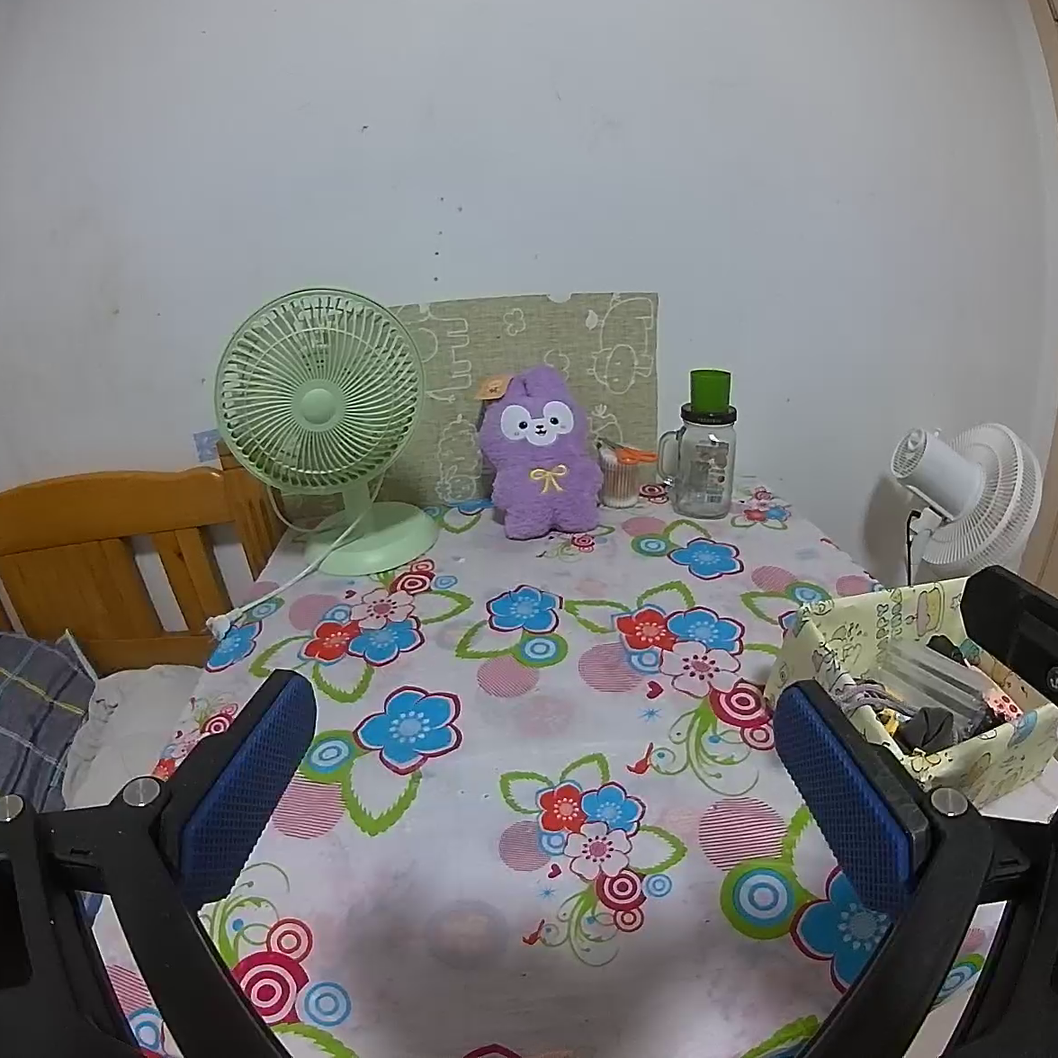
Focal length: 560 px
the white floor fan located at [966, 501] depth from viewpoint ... 71.3cm.
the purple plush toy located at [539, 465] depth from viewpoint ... 66.7cm.
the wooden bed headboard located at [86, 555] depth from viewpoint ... 69.7cm.
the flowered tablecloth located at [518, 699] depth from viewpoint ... 42.9cm.
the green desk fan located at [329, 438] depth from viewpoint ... 51.4cm.
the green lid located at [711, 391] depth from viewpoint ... 65.0cm.
